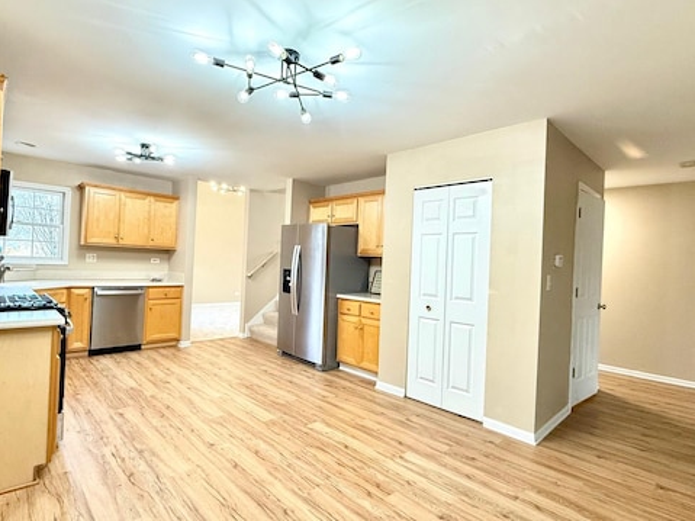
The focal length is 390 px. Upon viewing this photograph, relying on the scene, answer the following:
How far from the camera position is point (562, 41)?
1972mm

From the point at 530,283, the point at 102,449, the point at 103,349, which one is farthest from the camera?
the point at 103,349

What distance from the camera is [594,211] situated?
157 inches

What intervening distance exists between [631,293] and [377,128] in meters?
4.08

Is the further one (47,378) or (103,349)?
(103,349)

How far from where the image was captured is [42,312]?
227cm

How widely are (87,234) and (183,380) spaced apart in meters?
2.50

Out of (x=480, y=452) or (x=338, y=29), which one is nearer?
(x=338, y=29)

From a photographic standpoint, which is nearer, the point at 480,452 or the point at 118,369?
the point at 480,452

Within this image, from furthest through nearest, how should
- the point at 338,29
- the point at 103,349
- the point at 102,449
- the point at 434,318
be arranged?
the point at 103,349, the point at 434,318, the point at 102,449, the point at 338,29

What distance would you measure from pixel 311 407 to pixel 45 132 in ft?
11.8

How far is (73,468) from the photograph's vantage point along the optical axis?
2216 millimetres

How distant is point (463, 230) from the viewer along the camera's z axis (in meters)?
3.47

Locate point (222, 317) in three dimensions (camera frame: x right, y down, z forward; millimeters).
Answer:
(-2587, 1165, 7876)

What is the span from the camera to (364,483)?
2271mm

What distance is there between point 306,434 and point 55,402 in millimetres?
1627

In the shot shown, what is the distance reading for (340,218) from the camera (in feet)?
16.6

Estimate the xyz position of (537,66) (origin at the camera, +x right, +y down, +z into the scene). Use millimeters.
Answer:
(1038, -1070, 2216)

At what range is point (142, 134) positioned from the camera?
3564 millimetres

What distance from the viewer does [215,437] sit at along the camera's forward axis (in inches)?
106

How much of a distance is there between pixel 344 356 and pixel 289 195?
2.41 m

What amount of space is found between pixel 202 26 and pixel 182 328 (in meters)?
4.35

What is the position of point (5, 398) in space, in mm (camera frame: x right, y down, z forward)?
(-1816, 730, 1953)
